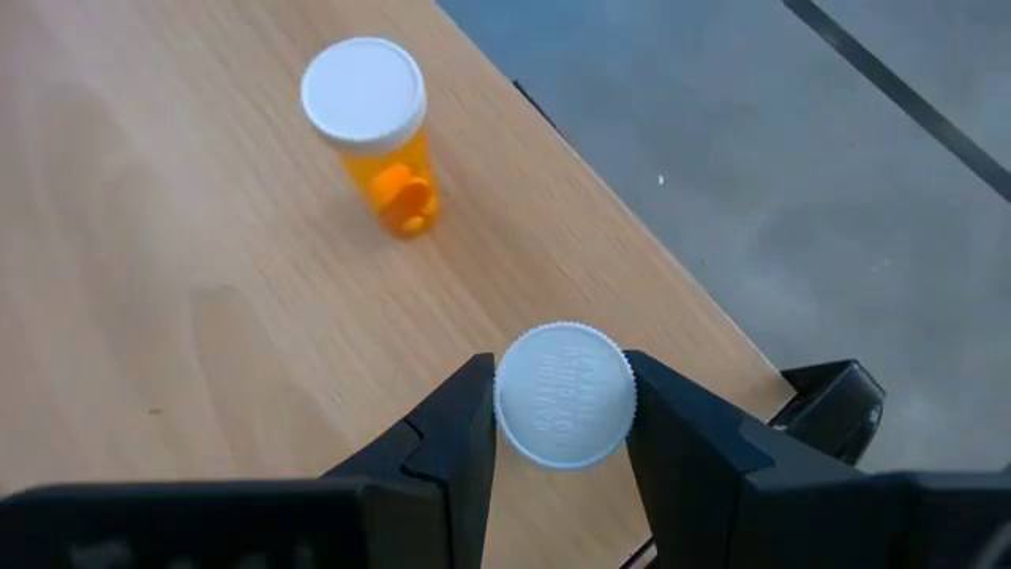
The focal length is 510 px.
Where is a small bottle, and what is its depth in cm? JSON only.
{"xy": [364, 81], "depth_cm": 10.9}
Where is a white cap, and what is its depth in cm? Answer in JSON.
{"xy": [563, 373], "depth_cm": 9.4}
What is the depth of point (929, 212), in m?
1.32
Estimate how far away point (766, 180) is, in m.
1.32
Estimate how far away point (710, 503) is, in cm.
6.6
